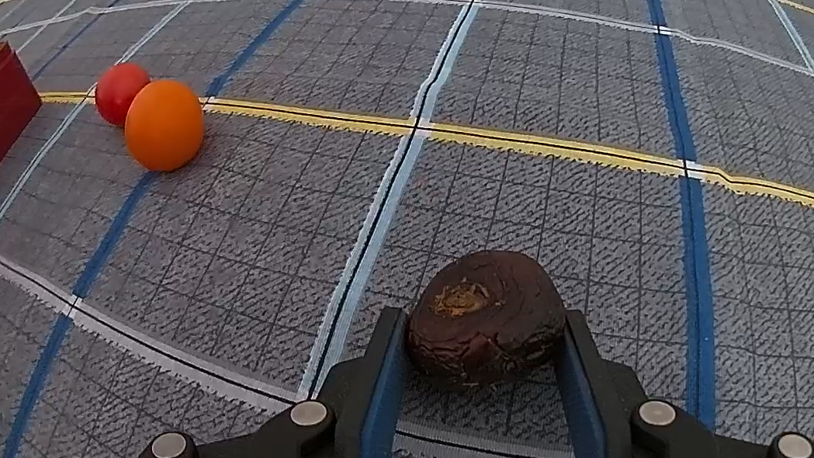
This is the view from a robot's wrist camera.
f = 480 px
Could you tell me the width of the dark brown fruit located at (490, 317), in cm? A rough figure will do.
My estimate is 4cm.

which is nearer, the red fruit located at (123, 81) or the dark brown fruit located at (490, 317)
Should be the dark brown fruit.

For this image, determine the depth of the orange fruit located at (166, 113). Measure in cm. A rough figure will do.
15cm or so.

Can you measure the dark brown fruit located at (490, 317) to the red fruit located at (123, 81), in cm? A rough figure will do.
Looks like 20cm.

